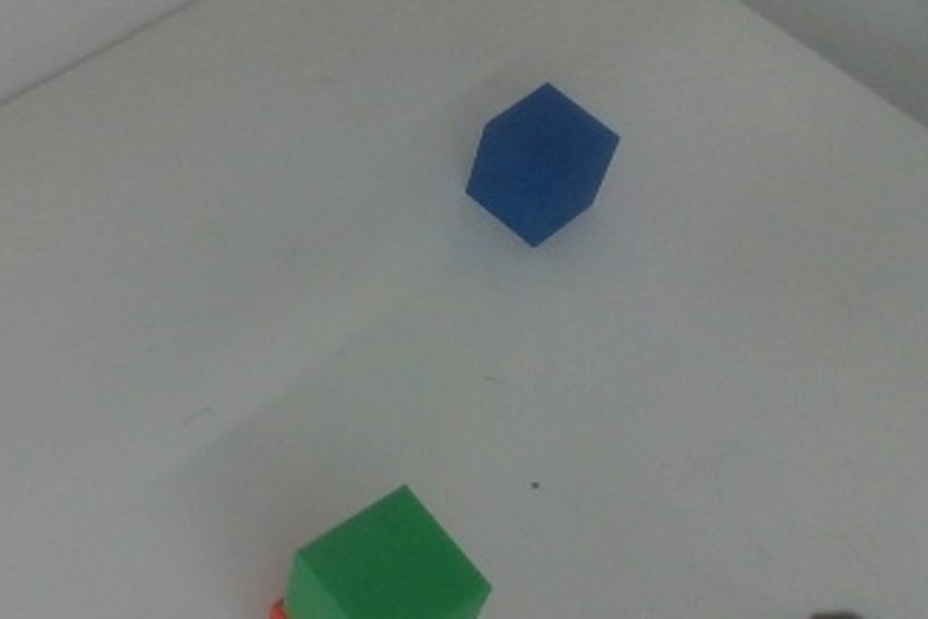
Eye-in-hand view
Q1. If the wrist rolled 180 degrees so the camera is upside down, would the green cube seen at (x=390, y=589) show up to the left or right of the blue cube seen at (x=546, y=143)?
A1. right

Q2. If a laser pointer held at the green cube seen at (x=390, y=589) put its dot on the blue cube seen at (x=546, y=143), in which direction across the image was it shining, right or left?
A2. right

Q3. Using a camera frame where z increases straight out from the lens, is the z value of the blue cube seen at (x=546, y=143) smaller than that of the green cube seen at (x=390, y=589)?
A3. no

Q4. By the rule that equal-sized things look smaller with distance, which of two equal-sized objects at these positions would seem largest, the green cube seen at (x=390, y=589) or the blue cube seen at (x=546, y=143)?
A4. the green cube

